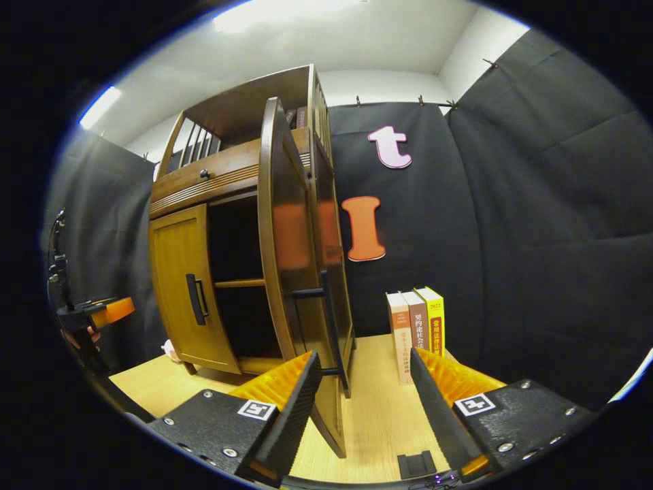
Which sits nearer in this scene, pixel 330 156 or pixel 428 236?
pixel 330 156

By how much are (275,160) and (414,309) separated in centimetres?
46.3

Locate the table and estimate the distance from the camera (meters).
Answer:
(373, 402), 0.418 meters

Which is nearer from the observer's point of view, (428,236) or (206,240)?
(206,240)

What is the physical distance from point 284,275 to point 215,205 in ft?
1.540

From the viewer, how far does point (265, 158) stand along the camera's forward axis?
0.546ft

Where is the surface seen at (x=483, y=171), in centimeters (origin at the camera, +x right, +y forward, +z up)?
(78.0, 83.7, 43.8)

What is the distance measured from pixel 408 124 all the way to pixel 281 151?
122.1 centimetres

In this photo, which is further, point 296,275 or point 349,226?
point 349,226

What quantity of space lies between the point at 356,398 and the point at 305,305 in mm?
469

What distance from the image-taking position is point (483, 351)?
827 millimetres

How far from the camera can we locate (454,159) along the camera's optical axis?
973 mm

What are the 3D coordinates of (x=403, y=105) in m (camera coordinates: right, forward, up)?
(0.449, 1.073, 1.030)

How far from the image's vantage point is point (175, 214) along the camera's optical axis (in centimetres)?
53.4

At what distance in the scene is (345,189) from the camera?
1.065 m

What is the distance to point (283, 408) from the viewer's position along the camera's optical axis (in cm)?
7.0

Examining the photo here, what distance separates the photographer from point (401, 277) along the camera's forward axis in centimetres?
99.6

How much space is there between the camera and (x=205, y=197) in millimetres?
517
